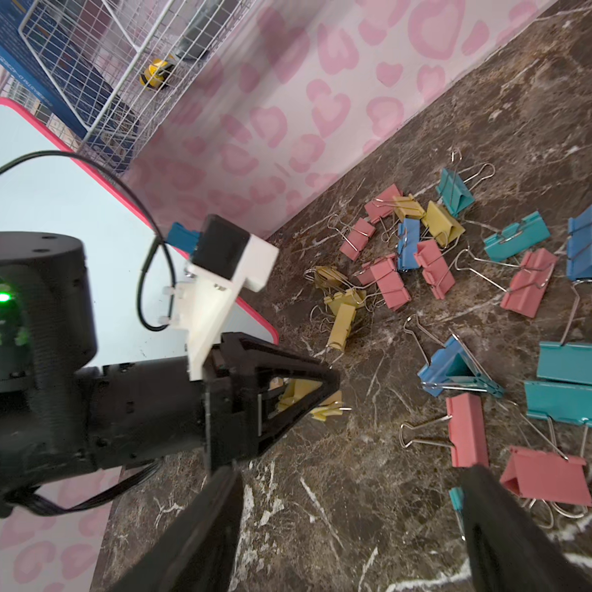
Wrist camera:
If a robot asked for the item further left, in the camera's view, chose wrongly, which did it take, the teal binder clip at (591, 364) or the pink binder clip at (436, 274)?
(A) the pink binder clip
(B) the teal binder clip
B
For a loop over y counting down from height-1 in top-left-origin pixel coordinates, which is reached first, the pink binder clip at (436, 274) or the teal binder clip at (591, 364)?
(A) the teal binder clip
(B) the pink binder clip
A
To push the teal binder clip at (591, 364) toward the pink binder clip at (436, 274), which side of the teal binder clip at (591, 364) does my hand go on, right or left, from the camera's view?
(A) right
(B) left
A
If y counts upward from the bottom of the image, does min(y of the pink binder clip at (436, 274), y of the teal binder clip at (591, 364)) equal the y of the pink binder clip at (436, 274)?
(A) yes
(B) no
B
